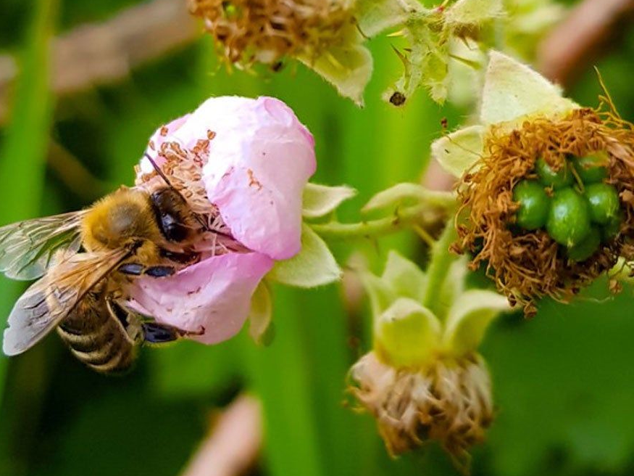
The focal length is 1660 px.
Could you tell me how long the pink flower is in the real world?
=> 1.4 cm
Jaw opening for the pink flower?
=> 1.0 cm
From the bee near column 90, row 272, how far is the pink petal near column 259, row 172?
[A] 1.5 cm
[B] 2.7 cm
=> [A] 1.5 cm
